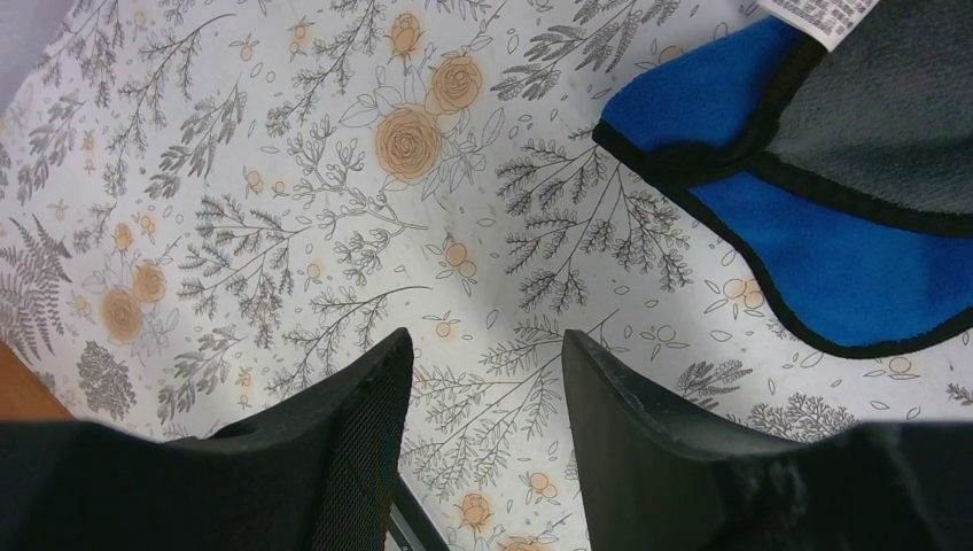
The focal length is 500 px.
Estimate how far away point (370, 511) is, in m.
0.10
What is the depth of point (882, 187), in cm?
17.1
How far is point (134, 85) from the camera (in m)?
0.32
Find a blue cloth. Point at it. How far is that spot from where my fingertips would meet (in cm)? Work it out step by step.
Where the fingertips would meet: at (488, 342), depth ≈ 14.9 cm
Blue cloth: at (873, 281), depth ≈ 19.0 cm
Ahead = object depth - fingertip depth = 19.0 - 14.9 = 4.1 cm
Right of the fingertips ≈ 14.9 cm
Down from the fingertips ≈ -1.8 cm
Distance = √(ahead² + right² + down²) = √(4.1² + 14.9² + (-1.8)²) = 15.6 cm
